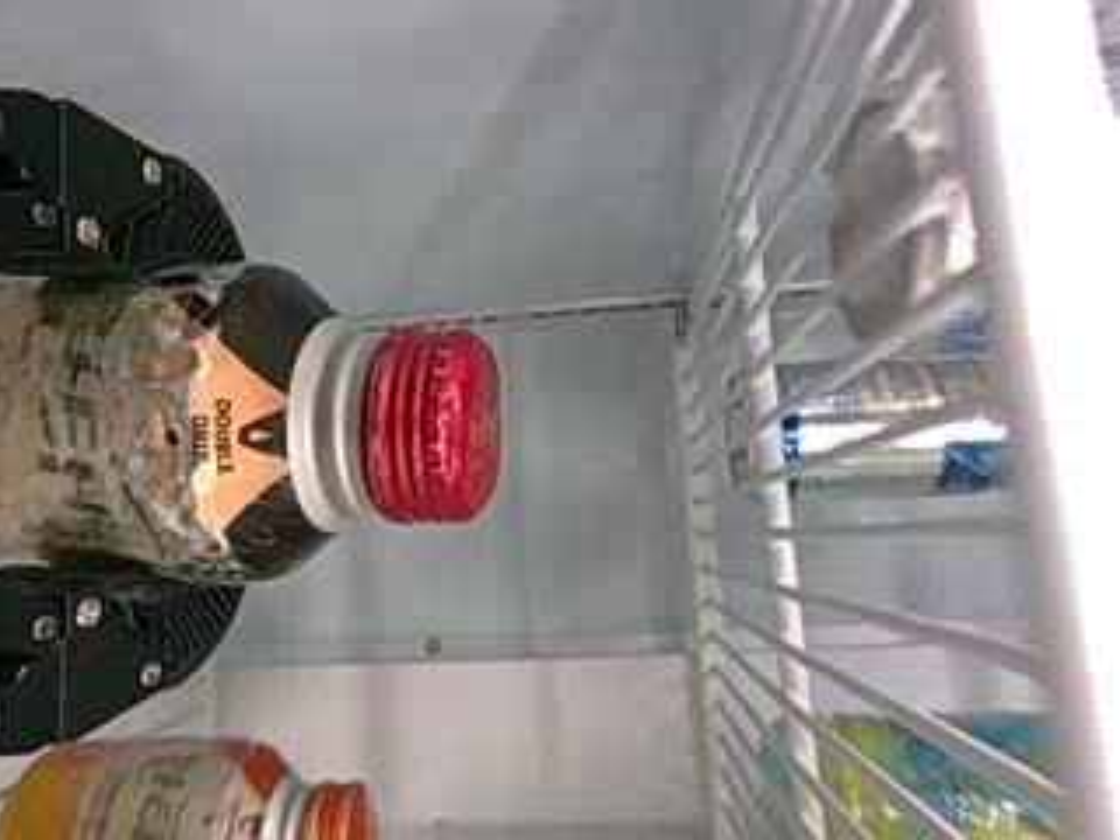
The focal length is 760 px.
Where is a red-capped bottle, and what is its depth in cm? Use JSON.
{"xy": [166, 421], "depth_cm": 12.9}
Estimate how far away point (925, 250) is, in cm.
12.6
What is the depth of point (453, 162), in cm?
26.2
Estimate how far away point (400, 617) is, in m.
0.44
